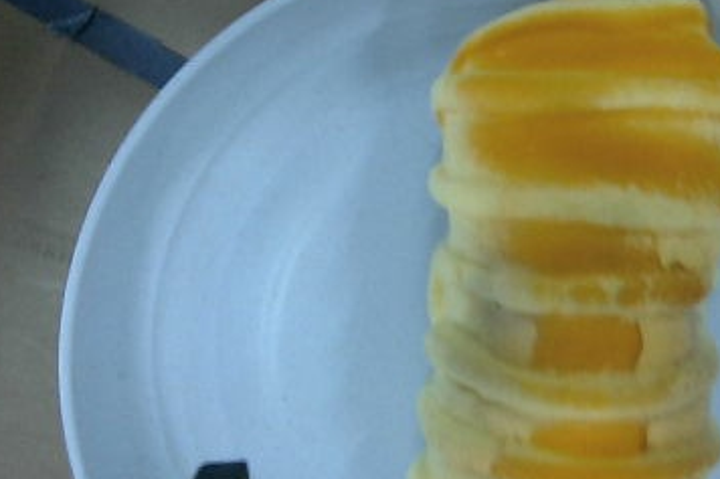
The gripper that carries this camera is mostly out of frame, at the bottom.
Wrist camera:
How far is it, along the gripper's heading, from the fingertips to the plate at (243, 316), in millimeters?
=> Approximately 68 mm.
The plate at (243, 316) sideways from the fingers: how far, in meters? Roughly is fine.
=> Left by 0.06 m.
